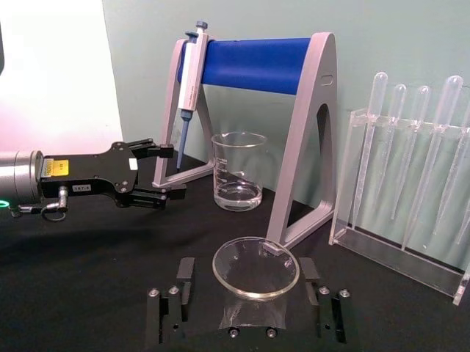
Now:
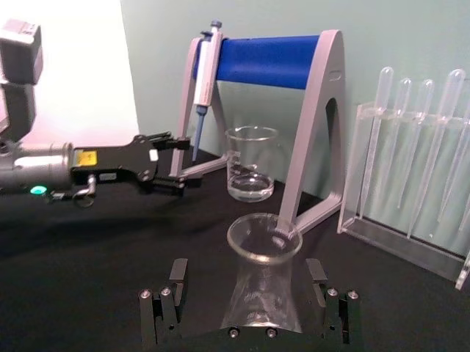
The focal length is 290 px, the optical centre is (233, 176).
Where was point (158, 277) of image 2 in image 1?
[137, 298]
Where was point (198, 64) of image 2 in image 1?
[183, 66]
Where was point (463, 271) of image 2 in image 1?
[461, 286]
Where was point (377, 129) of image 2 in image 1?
[370, 136]
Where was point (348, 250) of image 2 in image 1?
[341, 264]
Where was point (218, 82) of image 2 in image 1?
[204, 86]
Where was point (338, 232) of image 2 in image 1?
[330, 243]
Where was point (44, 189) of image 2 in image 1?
[8, 203]
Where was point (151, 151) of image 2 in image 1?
[131, 159]
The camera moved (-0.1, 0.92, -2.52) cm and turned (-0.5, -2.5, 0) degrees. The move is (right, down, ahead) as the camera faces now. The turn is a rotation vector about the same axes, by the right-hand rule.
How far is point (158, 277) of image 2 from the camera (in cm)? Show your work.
In image 1: (137, 298)
Lens distortion: small
With the camera's turn undone = (137, 298) rotated by (0.5, 2.5, 0) degrees = (151, 293)
Disparity in y = 293 - 277 = 16 px
Pixels from centre = 293 - 176 = 117 px
Depth = (focal length * move down - pixels from centre * move ahead) / disparity = (290 * 0.92 - 117 * (-2.52)) / 16 = (266.8 - (-294.84)) / 16 = 561.64 / 16 = 35.1 cm
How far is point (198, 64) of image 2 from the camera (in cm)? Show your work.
In image 1: (183, 66)
Lens distortion: small
With the camera's turn undone = (183, 66) rotated by (0.5, 2.5, 0) degrees = (196, 64)
Disparity in x = 196 - 198 = -2 px, too small to triangulate
Depth: about 50.3 cm
